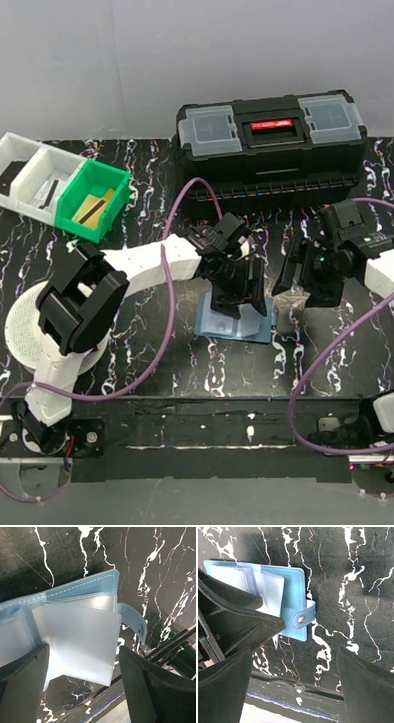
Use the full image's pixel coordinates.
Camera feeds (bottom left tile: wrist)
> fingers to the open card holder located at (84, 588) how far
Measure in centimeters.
about 4.9 centimeters
